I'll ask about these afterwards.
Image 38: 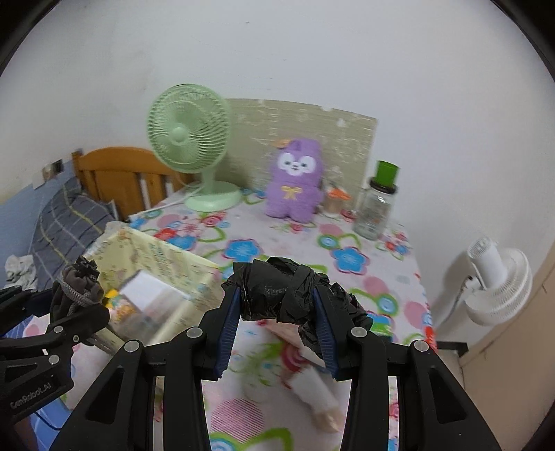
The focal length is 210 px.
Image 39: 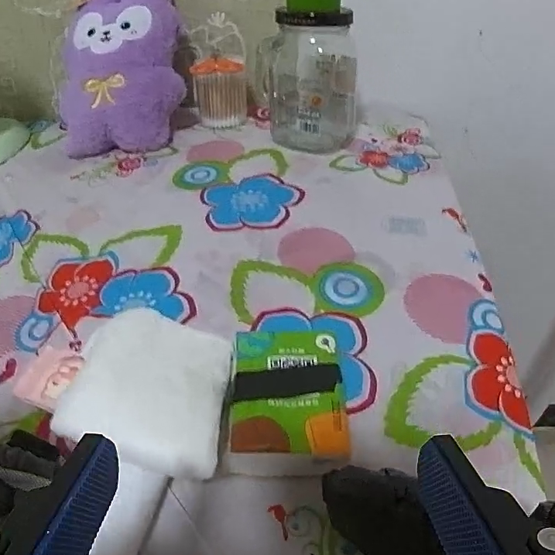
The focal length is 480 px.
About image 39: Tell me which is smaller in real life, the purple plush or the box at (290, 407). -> box
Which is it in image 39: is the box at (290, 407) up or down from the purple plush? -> down
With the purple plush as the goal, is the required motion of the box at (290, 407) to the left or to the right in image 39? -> left
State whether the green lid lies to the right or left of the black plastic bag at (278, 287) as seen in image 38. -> right
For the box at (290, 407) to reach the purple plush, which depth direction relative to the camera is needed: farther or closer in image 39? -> farther
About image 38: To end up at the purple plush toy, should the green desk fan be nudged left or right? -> right
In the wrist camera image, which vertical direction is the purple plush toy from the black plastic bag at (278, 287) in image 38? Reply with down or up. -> up
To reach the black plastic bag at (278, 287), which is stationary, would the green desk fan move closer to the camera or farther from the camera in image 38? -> closer
